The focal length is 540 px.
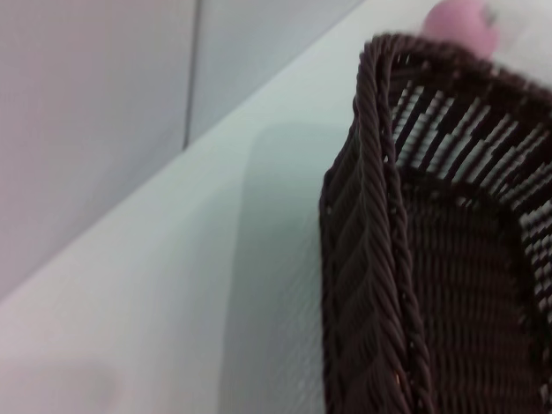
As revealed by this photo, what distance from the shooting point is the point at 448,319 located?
335 mm

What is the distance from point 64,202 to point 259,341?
5.20 inches

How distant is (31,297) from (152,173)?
0.343 feet

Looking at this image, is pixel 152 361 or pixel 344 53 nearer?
pixel 152 361

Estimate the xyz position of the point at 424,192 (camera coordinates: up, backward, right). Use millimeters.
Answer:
(11, -391, 107)

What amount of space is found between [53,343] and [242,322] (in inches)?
4.02

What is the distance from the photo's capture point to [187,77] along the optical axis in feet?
1.032

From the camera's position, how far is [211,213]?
0.348 meters

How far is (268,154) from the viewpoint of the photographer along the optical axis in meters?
0.385

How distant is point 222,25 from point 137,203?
121mm

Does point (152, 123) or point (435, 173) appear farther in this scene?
point (435, 173)

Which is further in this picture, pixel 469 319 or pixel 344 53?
pixel 344 53

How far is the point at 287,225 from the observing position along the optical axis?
355 millimetres

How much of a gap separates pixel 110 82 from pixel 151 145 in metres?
0.074

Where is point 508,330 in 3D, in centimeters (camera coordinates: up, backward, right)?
(-7.8, -34.2, 14.5)

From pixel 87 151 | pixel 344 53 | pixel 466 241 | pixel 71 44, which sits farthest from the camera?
pixel 344 53

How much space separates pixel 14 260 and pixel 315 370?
17.3 cm

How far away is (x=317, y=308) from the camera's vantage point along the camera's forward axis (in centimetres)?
32.6

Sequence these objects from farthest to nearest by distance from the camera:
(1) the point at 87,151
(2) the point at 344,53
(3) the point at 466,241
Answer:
(2) the point at 344,53
(3) the point at 466,241
(1) the point at 87,151

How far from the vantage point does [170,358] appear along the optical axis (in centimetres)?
29.3

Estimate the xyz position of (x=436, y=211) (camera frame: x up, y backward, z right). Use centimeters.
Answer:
(-0.3, -38.3, 11.4)

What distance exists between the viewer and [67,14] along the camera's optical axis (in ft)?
0.686

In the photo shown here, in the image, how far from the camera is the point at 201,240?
336 mm
